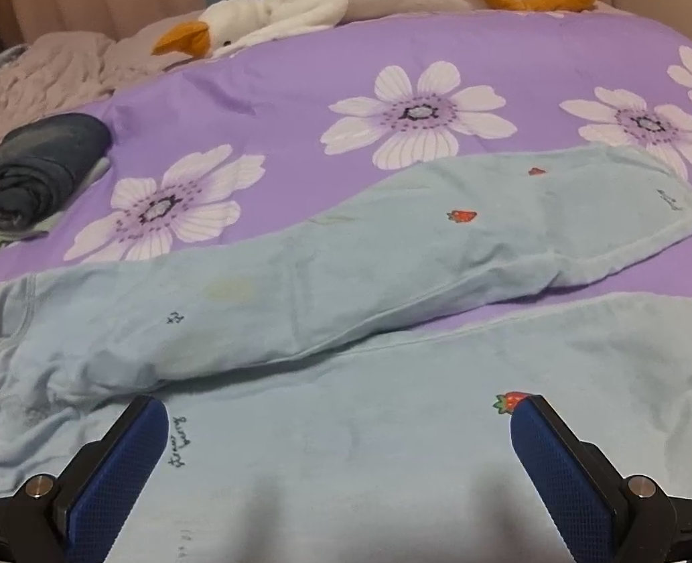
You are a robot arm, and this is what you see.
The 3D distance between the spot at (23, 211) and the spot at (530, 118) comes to 648 millimeters.
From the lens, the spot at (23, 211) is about 413 millimeters away.
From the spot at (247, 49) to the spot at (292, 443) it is 641 millimeters.
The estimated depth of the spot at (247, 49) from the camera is 608 millimeters.
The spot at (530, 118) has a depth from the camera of 429 millimeters.
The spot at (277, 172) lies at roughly 426 millimeters from the camera.
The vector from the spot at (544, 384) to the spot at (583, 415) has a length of 28 millimeters.
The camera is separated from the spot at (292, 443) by 203 millimeters.
